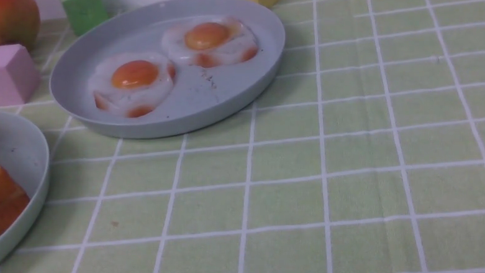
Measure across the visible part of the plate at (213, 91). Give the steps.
Actual size ≈ 18.1 cm
Opposite edges: (53, 97), (284, 39)
Apparent size = √((284 − 53)² + (97 − 39)²) = 238 px
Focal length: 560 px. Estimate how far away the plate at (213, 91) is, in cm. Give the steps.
Distance from the camera = focal length × actual size / apparent size = 560 × 18.1 / 238 = 42.6 cm
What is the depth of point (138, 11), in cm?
50.2
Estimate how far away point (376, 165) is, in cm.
34.3
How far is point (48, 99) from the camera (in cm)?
45.8
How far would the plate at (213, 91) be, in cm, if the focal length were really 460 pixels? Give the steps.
Distance from the camera = focal length × actual size / apparent size = 460 × 18.1 / 238 = 35.0 cm
